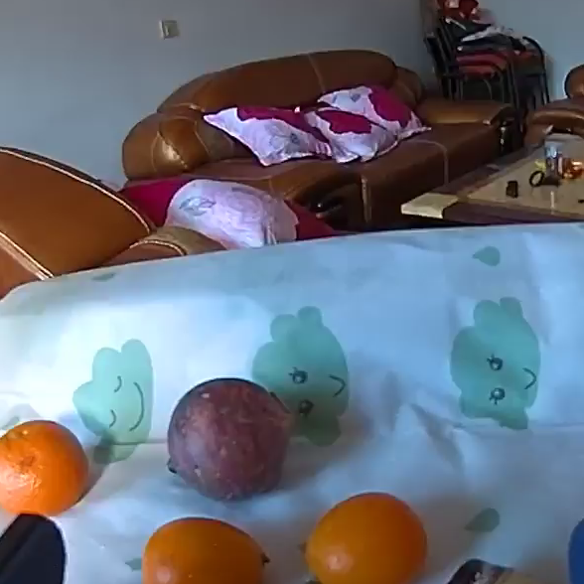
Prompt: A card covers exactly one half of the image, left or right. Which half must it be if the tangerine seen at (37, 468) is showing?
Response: Right

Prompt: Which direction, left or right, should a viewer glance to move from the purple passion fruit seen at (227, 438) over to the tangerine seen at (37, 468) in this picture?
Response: Left

